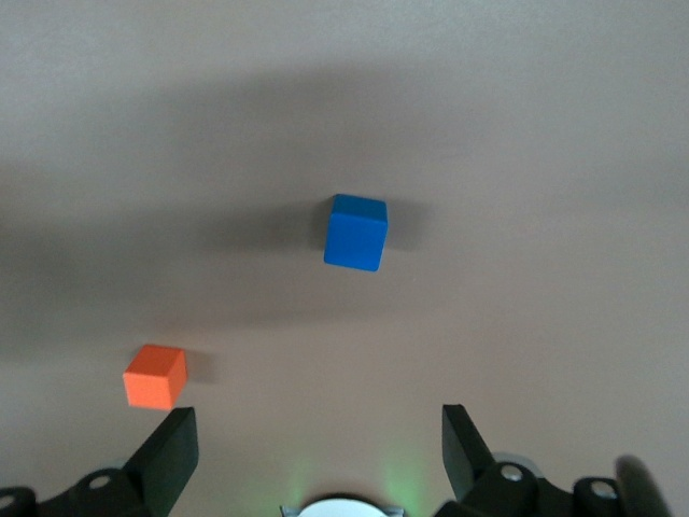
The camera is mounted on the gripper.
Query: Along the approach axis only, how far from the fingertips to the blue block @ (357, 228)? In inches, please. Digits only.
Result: 7.9
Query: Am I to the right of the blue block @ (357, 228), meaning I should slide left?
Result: no
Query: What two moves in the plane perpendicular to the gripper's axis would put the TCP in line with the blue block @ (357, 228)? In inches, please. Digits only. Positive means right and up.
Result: [0.9, 2.5]
